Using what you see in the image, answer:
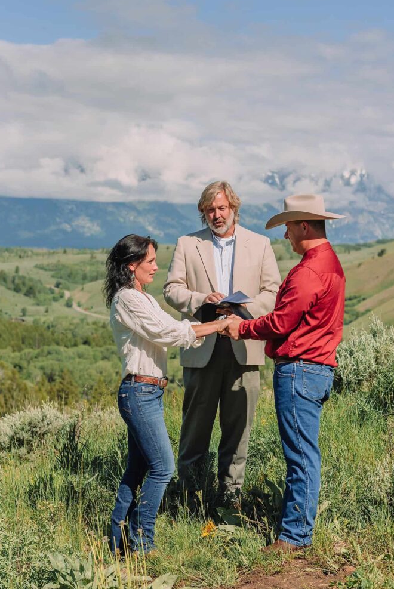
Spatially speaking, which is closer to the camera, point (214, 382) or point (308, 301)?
point (308, 301)

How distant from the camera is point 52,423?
8.69 meters

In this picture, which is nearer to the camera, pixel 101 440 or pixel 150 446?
pixel 150 446

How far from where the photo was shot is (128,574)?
2883 millimetres

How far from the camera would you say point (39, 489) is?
5.40 meters

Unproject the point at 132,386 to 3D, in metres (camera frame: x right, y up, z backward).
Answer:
(-0.42, -0.60, -3.98)

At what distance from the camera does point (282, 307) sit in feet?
12.5

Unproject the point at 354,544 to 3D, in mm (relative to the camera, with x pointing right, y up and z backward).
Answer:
(942, -1493, -3641)

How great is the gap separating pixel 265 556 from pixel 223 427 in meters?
1.35

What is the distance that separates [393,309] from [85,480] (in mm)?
52116

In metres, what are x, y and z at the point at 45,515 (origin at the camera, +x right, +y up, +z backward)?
(-1.08, -1.58, -4.37)

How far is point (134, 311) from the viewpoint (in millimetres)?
3919

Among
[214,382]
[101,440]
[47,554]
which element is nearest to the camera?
[47,554]

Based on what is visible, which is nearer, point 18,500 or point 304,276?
point 304,276

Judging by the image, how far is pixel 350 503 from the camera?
4348mm

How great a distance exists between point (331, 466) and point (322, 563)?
1.17 m

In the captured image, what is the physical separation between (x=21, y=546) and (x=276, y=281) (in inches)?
108

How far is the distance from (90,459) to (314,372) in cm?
300

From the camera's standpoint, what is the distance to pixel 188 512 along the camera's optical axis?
4.60m

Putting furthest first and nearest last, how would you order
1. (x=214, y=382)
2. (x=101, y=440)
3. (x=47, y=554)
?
(x=101, y=440)
(x=214, y=382)
(x=47, y=554)

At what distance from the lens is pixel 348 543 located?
12.8 feet

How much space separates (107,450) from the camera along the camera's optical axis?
6.16m

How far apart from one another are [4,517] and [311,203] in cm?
324
